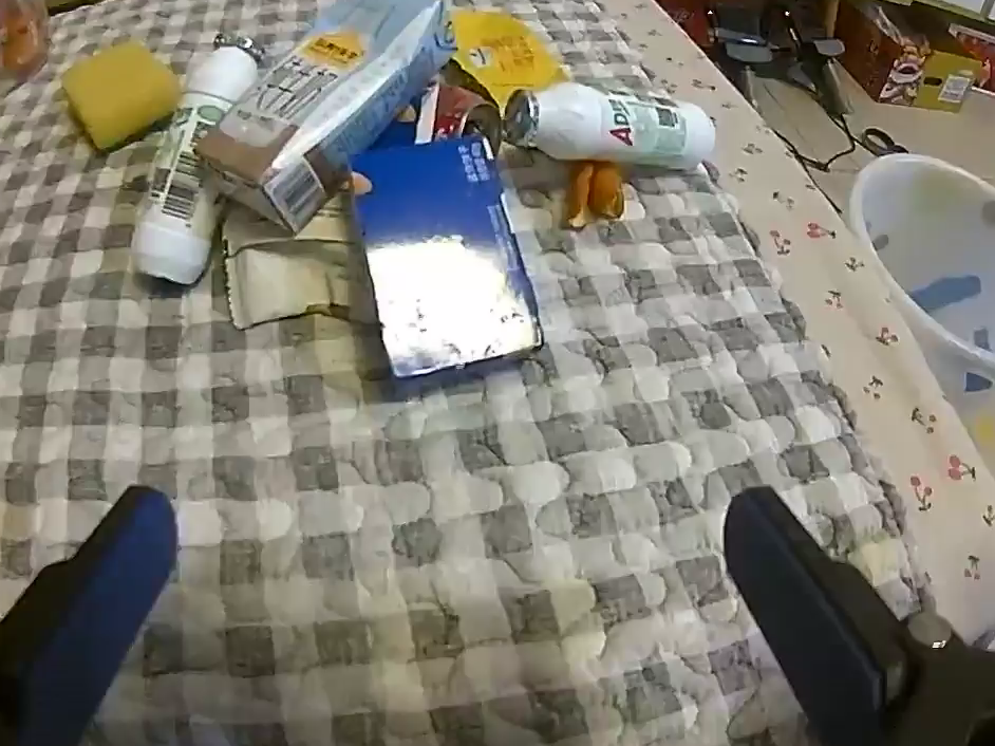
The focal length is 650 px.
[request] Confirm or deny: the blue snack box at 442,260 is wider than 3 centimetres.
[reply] Yes
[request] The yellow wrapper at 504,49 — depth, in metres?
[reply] 0.37 metres
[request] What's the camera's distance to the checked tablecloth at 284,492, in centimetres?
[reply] 22 centimetres
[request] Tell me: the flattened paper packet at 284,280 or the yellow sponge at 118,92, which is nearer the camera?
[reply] The flattened paper packet
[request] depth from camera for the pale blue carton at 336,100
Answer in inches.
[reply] 9 inches
